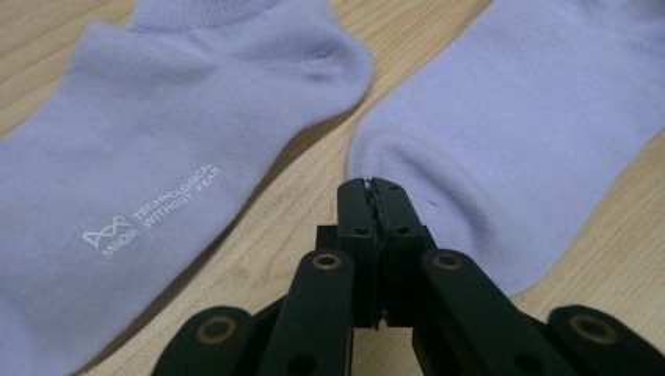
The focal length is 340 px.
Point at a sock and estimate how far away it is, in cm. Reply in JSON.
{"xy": [507, 135], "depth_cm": 12.9}
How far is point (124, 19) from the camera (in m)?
0.139
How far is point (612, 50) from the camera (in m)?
0.141
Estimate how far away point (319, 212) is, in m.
0.119
